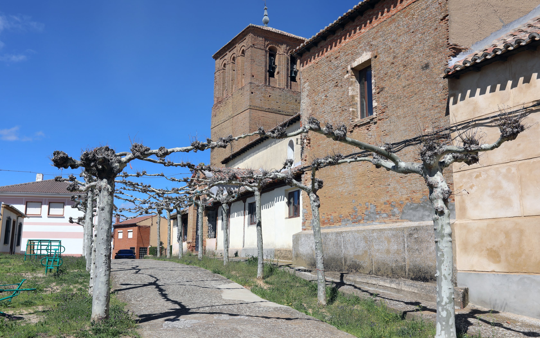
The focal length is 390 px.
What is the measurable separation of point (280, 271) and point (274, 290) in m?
2.56

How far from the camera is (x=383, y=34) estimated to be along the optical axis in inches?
508

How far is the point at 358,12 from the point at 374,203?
6.82 metres

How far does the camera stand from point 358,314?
8.96 m

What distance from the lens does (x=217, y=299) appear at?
32.9 feet

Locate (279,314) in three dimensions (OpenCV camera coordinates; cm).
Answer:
(21, 320, 852)

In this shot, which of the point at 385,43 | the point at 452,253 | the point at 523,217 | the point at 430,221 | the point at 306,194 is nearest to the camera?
the point at 452,253

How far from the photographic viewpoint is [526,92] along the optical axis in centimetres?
866

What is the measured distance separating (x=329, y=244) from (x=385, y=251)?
2.62m

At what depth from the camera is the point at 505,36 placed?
10.3 metres

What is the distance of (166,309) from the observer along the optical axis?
879 cm

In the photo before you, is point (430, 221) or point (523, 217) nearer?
point (523, 217)

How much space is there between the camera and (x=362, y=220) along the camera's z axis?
12.7 m

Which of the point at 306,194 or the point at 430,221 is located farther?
the point at 306,194

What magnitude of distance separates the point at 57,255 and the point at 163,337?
13648 millimetres

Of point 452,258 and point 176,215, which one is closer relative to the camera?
point 452,258

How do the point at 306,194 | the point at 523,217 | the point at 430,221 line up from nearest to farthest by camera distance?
the point at 523,217
the point at 430,221
the point at 306,194

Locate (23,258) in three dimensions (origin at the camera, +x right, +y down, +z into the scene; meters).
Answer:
(-12.40, 4.51, 19.53)

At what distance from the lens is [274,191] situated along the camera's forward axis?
19.6 m

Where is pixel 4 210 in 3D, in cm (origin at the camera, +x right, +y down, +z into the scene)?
(-1764, 275, 2575)

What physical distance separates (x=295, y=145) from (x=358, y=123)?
762cm

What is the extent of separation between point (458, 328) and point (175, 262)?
1580 cm

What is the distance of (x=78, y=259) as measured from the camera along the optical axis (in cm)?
1836
